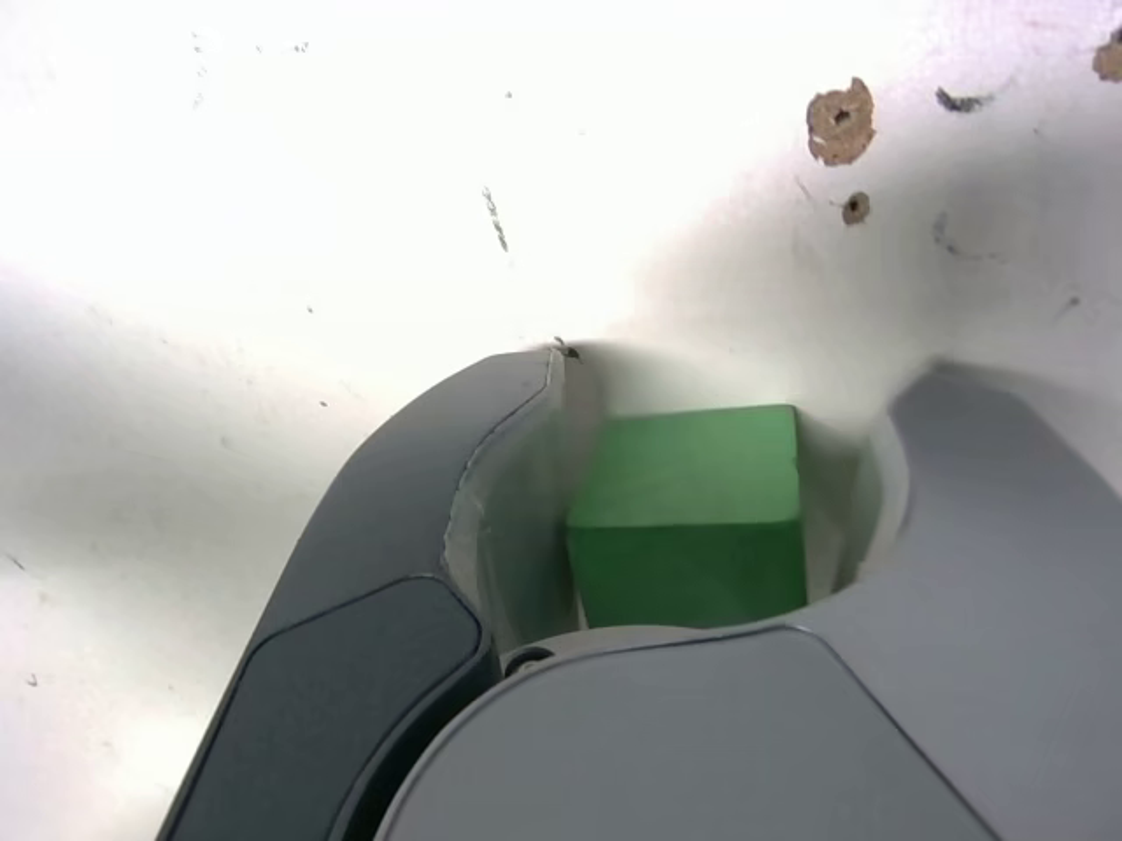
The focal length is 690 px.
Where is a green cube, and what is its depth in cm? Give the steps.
Position in the image: (686, 517)
Opposite edges: (568, 524), (802, 512)
Apparent size = √((802 − 568)² + (524 − 512)²) = 234 px
Real size ≈ 3.9 cm
Distance = focal length × real size / apparent size = 690 × 3.9 / 234 = 11.5 cm
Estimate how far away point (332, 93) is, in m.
0.13
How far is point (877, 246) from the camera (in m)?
0.12
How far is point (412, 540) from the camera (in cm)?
7.9
